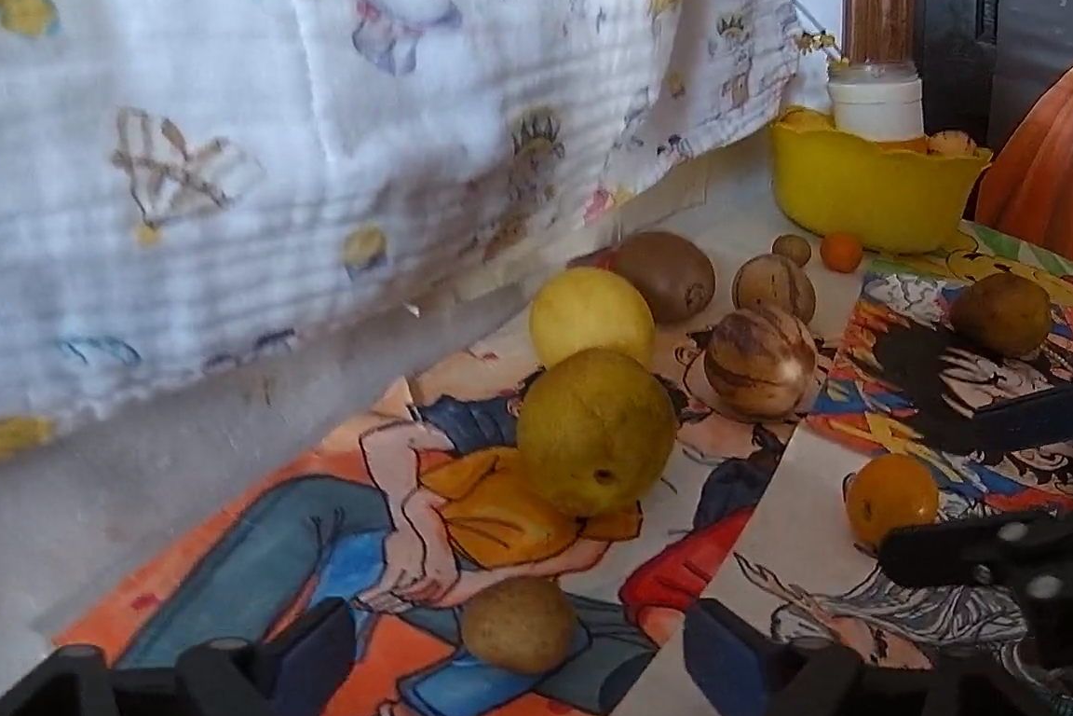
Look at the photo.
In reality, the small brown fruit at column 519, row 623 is 3.1 centimeters wide.
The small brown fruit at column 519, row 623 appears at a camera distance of 17.5 centimeters.
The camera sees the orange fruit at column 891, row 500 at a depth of 20.8 centimeters.
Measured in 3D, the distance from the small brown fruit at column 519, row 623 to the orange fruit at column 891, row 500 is 13.2 centimeters.
